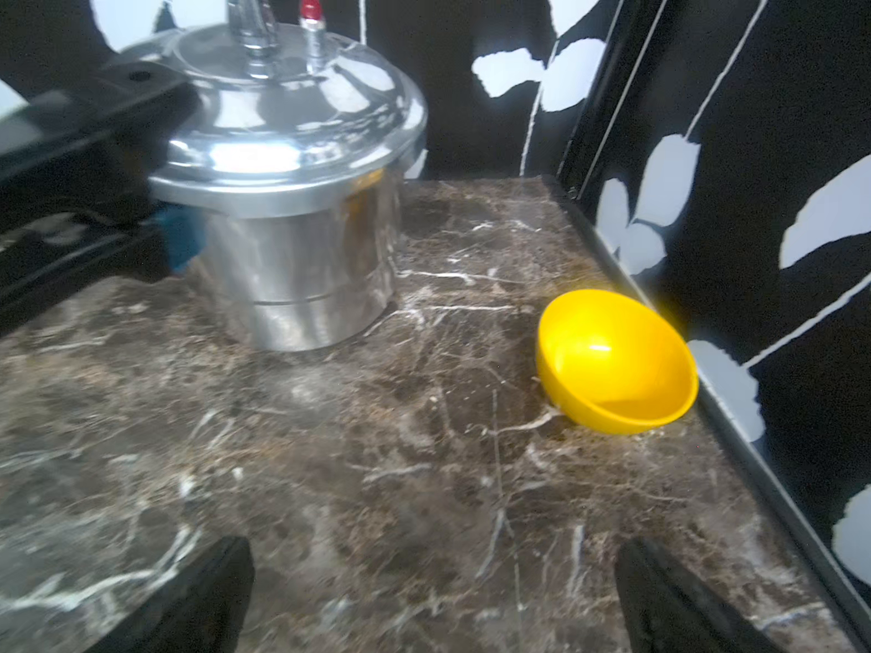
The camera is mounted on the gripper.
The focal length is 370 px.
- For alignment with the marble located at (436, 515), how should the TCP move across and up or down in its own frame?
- 0.4cm right / 11.9cm down
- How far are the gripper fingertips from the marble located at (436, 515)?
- roughly 16.1cm
